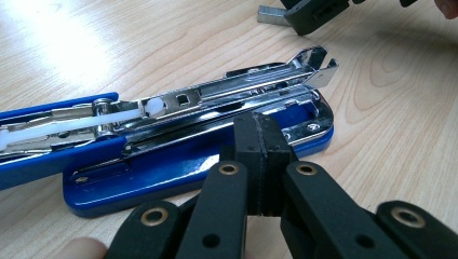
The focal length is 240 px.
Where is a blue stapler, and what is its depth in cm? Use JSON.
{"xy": [132, 150], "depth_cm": 9.8}
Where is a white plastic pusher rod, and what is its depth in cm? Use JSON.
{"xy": [42, 131], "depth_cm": 8.4}
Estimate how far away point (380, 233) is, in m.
0.05
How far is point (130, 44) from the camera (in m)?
0.17
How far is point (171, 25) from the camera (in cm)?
18.1
